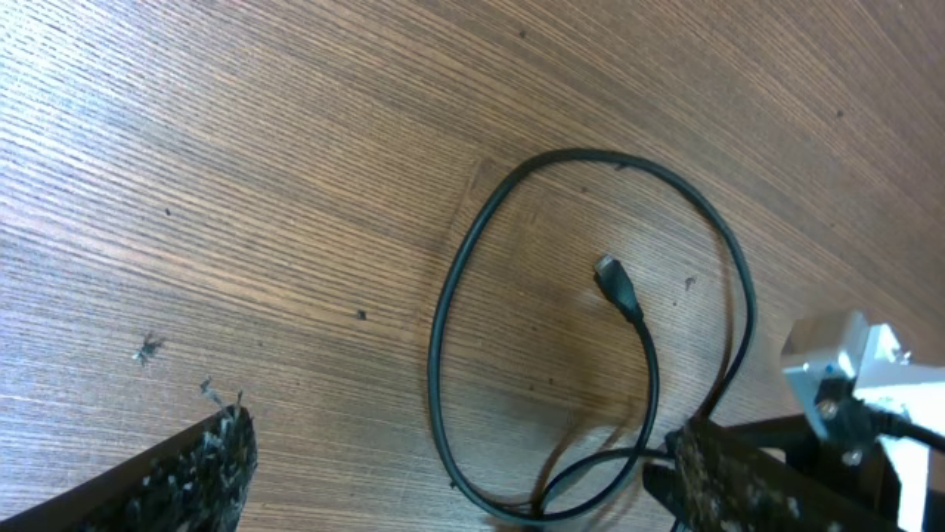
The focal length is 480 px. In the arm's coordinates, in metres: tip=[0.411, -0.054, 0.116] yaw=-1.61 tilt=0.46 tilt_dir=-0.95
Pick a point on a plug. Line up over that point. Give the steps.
Plug: pixel (612, 278)
Spot straight below the gripper: (367, 293)
Offset right in the picture ≈ 0.129 m
Offset up in the picture ≈ -0.001 m
Picture right, in the arm's axes = (cos(yaw), sin(yaw)) = (cos(-1.61), sin(-1.61)) = (-0.039, -0.999)
Picture up, in the arm's axes = (-sin(yaw), cos(yaw)) = (0.999, -0.039)
Move = offset right * picture right + offset up * picture up = 0.129 * (-0.039, -0.999) + (-0.001) * (0.999, -0.039) = (-0.006, -0.129) m
New position = tip + move = (0.411, -0.054) + (-0.006, -0.129) = (0.405, -0.183) m
Distance to move = sqrt((-0.006)^2 + (-0.129)^2) = 0.129 m
Lined up already (within 0.02 m)? 0.129 >= 0.02, so no
